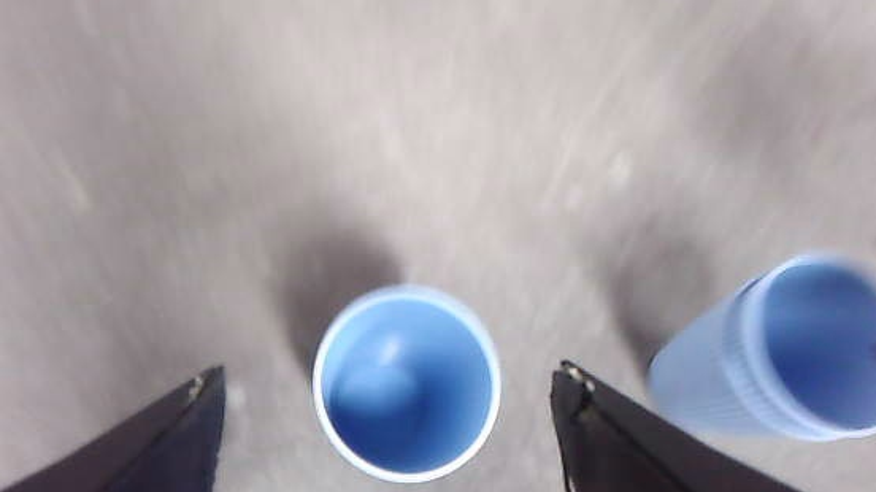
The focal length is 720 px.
Taken left-right from the claw, the inner cup near (826, 313) is located 218 mm to the right.
In the gripper's forward direction, the gap from the tips to the inner cup near (826, 313) measures 213 mm.
